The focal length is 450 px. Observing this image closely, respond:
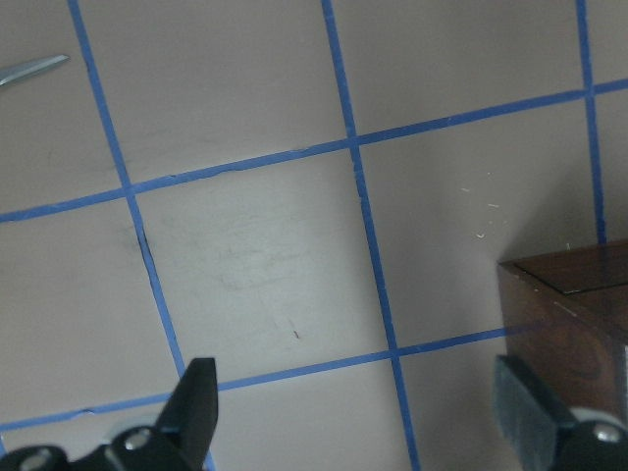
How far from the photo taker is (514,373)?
120 mm

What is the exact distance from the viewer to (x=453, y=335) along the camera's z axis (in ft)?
1.631

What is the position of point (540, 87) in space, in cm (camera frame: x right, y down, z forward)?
(22.4, -14.8, 45.7)

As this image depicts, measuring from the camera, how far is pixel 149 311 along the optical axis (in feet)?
1.622

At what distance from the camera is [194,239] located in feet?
1.595

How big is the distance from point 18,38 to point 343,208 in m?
0.359

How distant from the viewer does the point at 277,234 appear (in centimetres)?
48.6

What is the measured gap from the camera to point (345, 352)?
50.5cm

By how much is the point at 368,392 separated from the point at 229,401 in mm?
157

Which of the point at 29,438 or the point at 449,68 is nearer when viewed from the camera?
the point at 449,68

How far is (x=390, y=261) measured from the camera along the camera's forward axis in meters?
0.485

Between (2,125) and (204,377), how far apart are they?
46.0 cm

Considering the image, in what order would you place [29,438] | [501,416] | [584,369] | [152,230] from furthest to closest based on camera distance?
[29,438], [152,230], [584,369], [501,416]

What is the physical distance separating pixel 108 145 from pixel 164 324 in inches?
7.74

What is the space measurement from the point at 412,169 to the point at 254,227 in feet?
0.579

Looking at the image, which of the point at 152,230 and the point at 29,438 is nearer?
the point at 152,230

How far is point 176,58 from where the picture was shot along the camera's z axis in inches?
17.76

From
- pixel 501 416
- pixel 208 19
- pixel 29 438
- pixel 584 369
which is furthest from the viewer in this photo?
pixel 29 438

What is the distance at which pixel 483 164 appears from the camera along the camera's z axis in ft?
1.530

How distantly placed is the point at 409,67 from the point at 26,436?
58.3cm

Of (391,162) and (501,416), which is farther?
(391,162)

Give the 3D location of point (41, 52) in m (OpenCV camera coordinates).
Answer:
(-0.270, -0.178, 0.441)

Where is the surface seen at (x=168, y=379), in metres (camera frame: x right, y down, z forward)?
(-0.168, 0.162, 0.507)
